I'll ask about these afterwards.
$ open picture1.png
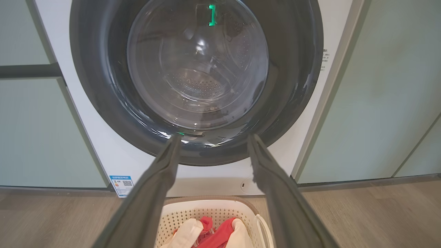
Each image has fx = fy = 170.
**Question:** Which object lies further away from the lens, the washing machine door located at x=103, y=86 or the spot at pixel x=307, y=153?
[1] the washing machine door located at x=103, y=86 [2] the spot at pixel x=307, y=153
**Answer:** 2

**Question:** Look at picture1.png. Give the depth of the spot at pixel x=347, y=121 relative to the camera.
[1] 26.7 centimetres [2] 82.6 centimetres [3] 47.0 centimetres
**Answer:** 3

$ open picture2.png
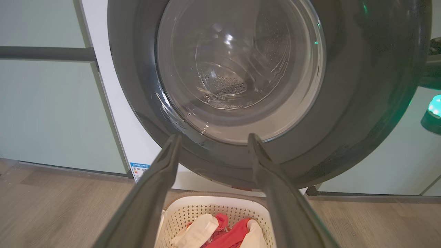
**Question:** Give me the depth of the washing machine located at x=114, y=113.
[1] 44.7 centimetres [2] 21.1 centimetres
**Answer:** 1

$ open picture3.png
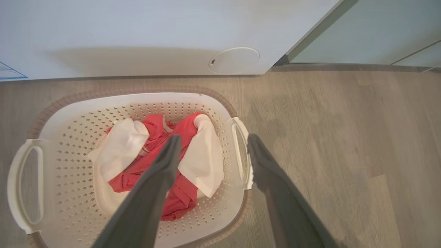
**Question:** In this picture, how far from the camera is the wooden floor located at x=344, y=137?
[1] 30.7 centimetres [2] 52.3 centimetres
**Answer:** 2

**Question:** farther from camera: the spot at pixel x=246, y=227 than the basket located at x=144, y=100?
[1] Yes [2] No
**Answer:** 1

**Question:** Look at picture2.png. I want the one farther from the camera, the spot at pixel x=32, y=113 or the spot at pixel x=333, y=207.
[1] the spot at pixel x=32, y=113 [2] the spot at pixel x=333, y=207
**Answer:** 2

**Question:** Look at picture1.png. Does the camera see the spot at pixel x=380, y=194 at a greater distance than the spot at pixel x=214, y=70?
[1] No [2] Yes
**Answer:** 2

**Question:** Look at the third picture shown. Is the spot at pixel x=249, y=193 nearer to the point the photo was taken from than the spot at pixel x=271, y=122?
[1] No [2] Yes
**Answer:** 2

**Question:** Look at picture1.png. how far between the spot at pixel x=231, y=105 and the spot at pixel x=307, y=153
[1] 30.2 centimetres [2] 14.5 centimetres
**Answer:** 1

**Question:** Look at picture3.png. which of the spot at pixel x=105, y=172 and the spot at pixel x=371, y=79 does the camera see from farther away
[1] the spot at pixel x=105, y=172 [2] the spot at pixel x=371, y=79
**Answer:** 2

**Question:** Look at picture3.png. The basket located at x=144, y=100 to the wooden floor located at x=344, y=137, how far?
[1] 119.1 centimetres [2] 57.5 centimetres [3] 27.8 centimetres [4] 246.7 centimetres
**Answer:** 2

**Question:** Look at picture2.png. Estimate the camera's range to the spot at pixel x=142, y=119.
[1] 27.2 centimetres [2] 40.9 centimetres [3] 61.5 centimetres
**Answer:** 2

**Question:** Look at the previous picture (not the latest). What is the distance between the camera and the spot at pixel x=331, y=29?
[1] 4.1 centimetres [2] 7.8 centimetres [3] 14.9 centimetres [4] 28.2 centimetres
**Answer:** 4

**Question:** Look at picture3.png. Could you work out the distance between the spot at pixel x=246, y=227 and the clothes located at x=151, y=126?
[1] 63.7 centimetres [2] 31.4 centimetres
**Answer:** 2

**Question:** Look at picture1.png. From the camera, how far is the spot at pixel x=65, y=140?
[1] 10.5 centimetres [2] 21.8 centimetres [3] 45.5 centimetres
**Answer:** 3

